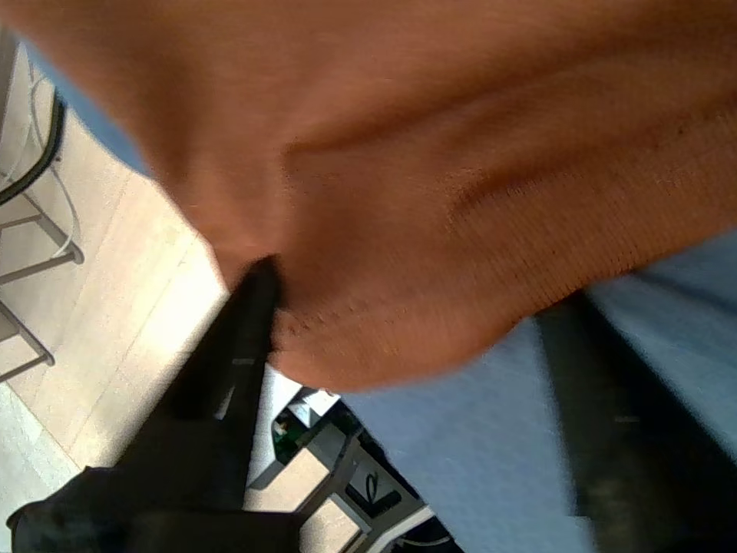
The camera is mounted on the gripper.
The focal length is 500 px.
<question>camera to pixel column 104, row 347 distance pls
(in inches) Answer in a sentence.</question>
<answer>Pixel column 104, row 347 sits 51.9 in from the camera.</answer>
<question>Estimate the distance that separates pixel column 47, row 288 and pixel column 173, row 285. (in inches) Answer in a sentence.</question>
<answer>The distance of pixel column 47, row 288 from pixel column 173, row 285 is about 19.7 in.</answer>
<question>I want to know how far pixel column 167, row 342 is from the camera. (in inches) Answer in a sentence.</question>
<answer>The depth of pixel column 167, row 342 is 46.8 in.</answer>
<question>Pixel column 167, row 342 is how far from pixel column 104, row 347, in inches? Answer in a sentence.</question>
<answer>The distance from pixel column 104, row 347 to pixel column 167, row 342 is 10.4 in.</answer>
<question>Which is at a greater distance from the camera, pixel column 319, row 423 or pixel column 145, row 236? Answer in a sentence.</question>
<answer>As for pixel column 319, row 423 and pixel column 145, row 236, the farther away is pixel column 145, row 236.</answer>
